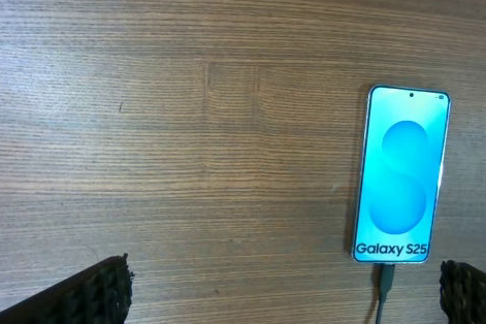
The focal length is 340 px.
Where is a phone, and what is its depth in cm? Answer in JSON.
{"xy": [408, 111], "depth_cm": 26.6}
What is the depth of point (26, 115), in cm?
22.6
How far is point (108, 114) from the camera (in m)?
0.235
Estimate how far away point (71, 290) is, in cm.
7.2
